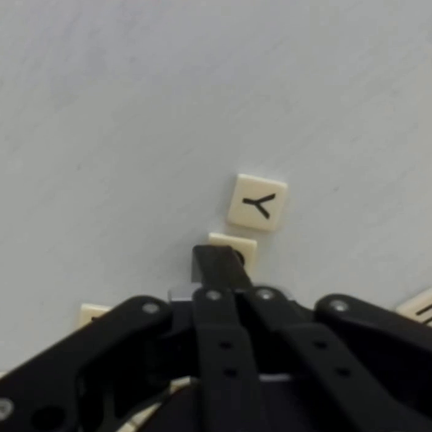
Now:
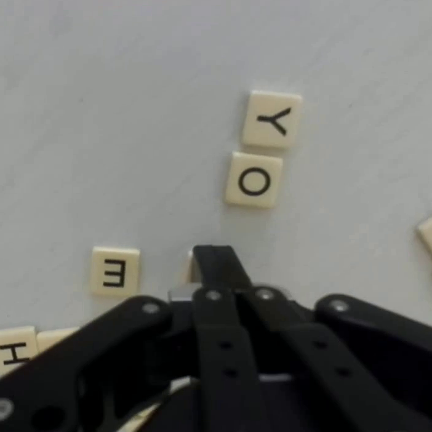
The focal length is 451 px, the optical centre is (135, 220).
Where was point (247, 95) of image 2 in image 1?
[234, 178]
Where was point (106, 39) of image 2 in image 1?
[104, 116]
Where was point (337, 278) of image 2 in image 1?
hidden
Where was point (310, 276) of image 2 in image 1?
hidden
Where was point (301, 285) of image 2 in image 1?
hidden
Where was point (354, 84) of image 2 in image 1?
[338, 173]
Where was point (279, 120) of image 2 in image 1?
[263, 204]
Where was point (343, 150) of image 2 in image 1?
[324, 234]
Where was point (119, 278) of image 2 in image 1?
hidden
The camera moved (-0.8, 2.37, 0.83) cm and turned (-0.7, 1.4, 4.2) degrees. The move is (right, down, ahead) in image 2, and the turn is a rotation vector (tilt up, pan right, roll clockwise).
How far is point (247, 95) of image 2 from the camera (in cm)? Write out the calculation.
Same point in image 1: (234, 178)
Lens distortion: small
Corrected for the turn = (234, 178) rotated by (0.7, -1.4, -4.2) degrees = (219, 166)
Disparity in y = 166 - 95 = 71 px
Pixels from centre = 166 - 220 = -54 px
Depth = (focal length * move down - pixels from centre * move ahead) / disparity = (451 * 2.37 - (-54) * 0.83) / 71 = (1068.87 - (-44.82)) / 71 = 1113.69 / 71 = 15.7 cm
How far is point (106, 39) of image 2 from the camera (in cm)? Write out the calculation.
Same point in image 1: (104, 116)
Lens distortion: small
Corrected for the turn = (104, 116) rotated by (0.7, -1.4, -4.2) degrees = (85, 113)
Disparity in y = 113 - 39 = 74 px
Pixels from centre = 113 - 220 = -107 px
Depth = (focal length * move down - pixels from centre * move ahead) / disparity = (451 * 2.37 - (-107) * 0.83) / 74 = (1068.87 - (-88.81)) / 74 = 1157.68 / 74 = 15.6 cm
